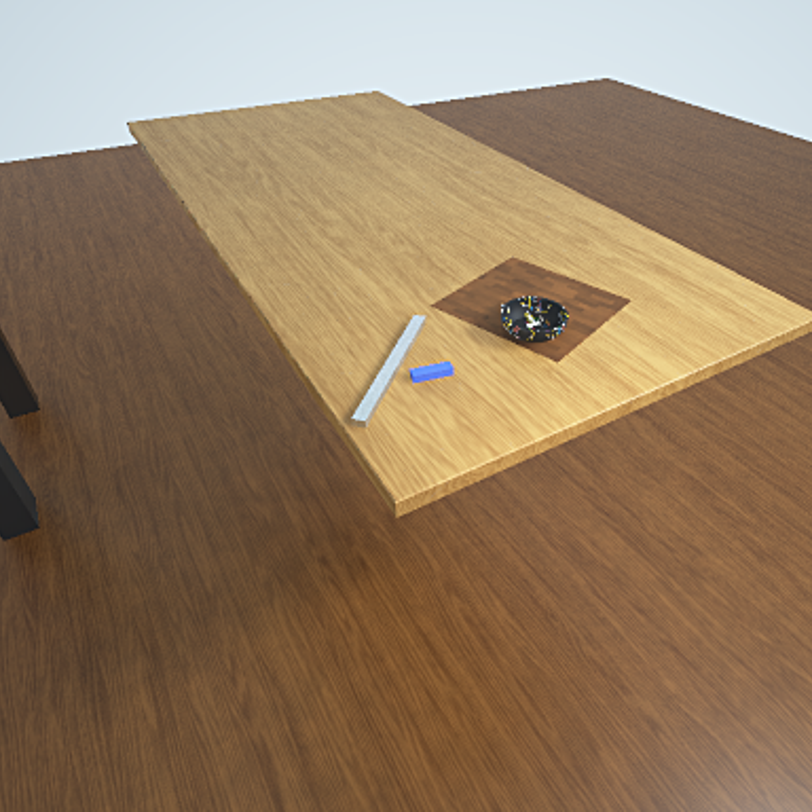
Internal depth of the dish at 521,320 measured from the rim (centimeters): 3
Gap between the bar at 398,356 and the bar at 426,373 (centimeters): 2
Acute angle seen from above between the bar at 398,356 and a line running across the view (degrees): 72
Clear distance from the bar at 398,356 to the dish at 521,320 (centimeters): 12
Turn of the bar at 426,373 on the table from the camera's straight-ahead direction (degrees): 75
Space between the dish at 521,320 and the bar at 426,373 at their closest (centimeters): 12
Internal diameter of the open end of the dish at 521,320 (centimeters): 10
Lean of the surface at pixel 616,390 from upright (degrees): 89
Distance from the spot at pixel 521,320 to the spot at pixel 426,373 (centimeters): 22
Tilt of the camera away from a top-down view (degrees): 50
